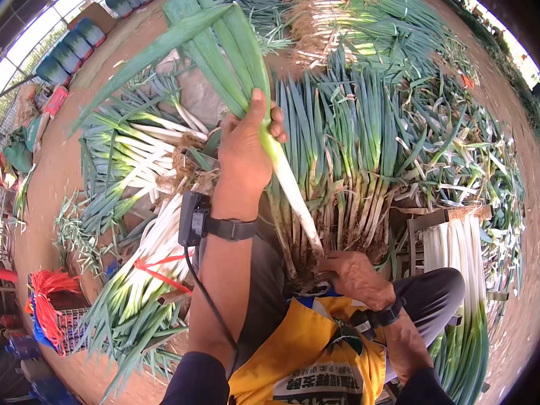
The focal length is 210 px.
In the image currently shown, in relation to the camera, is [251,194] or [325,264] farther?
[325,264]

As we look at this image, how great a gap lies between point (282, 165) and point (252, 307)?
216 mm

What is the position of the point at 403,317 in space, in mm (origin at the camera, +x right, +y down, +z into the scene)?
(242, 201, 270)

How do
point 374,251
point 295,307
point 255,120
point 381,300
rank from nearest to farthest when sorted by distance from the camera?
point 255,120 → point 381,300 → point 295,307 → point 374,251

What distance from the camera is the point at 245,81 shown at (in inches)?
8.89

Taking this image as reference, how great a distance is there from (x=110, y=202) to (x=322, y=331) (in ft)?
3.376

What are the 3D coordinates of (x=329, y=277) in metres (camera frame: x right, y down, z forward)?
(0.121, 0.148, 0.386)

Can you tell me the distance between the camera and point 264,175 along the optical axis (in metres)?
0.254

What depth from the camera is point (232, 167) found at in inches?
8.60

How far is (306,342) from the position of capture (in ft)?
1.090

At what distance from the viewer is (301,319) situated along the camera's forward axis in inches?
14.01

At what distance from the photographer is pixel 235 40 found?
0.197m

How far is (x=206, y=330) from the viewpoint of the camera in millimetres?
232

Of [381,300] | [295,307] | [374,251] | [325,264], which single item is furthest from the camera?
[374,251]

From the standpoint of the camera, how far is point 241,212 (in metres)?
0.241

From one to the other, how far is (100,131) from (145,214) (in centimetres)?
53.5

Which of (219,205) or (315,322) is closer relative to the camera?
(219,205)

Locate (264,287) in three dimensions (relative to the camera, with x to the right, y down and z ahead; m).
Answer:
(-0.008, 0.136, 0.317)

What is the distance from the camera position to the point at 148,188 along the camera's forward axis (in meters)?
0.799

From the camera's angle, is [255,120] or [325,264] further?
[325,264]

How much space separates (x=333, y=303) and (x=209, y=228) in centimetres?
42.5

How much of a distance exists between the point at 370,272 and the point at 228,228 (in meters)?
0.261

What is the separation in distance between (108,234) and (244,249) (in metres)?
0.996
